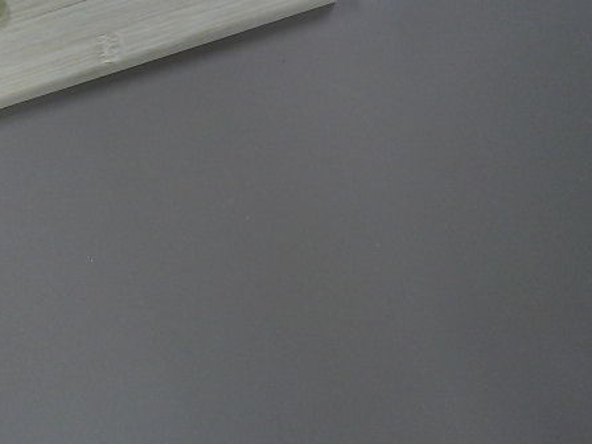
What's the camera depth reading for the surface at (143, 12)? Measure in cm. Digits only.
35.1

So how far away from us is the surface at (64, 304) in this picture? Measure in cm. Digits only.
36.4

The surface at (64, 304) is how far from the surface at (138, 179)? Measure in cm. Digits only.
8.8

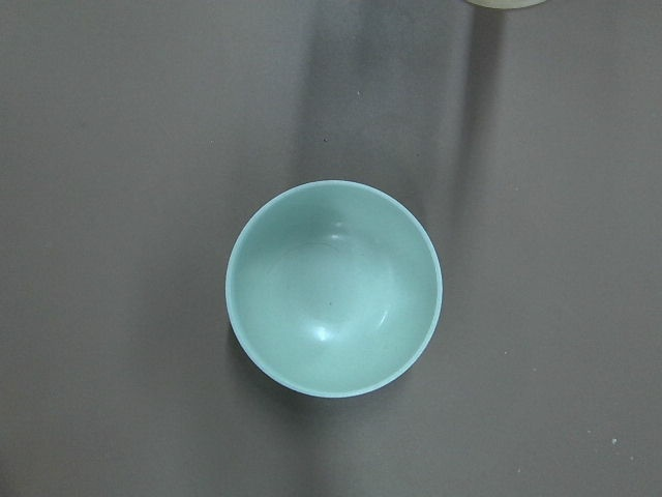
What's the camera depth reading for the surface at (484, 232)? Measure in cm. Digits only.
35.7

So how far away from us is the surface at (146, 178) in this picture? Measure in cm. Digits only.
35.8

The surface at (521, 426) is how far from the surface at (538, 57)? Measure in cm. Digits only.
27.6

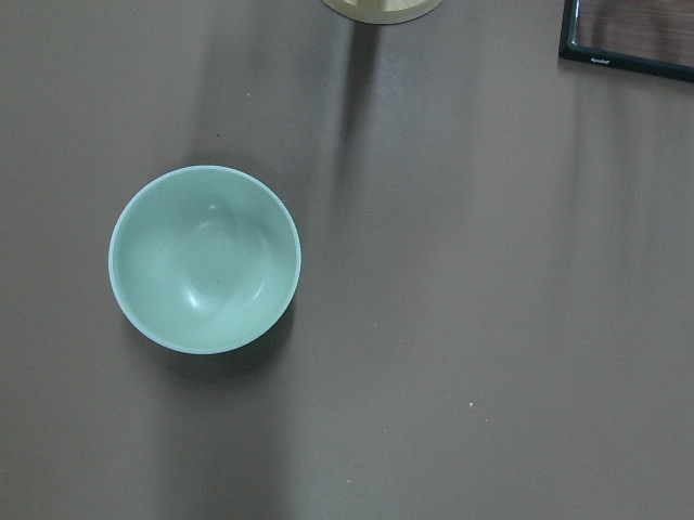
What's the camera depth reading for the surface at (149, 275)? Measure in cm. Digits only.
38.8

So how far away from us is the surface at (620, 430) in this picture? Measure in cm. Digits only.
41.0

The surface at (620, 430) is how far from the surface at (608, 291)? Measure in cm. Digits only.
11.4

